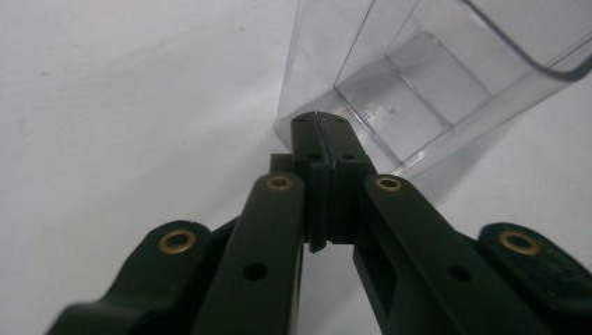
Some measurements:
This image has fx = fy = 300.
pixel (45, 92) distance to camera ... 137 mm
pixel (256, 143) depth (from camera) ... 145 mm
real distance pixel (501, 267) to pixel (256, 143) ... 109 mm
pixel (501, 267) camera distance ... 60 mm
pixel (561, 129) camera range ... 177 mm
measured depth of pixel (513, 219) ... 150 mm
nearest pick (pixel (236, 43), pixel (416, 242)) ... Pixel (416, 242)
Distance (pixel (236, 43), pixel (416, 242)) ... 144 mm
